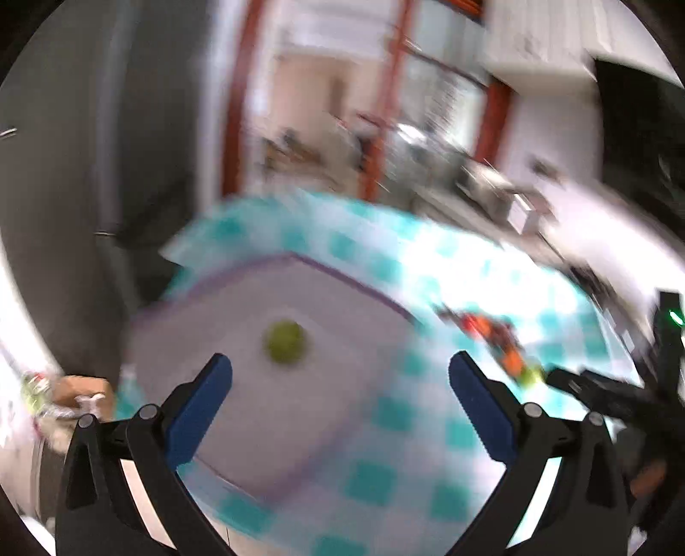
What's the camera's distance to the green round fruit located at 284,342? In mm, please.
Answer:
In camera coordinates, the green round fruit located at 284,342 has a depth of 367 millimeters.
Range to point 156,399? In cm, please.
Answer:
The camera sees point 156,399 at a depth of 27.8 centimeters.
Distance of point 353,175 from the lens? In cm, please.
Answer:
Point 353,175 is at a depth of 211.4 centimeters.
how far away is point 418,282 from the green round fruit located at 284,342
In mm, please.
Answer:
A straight line from the green round fruit located at 284,342 to point 418,282 would be 351 millimeters long.
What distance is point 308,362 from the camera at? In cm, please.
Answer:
Relative to the camera, point 308,362 sits at a depth of 39.9 centimeters.
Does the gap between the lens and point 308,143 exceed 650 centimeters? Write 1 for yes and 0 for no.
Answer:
0
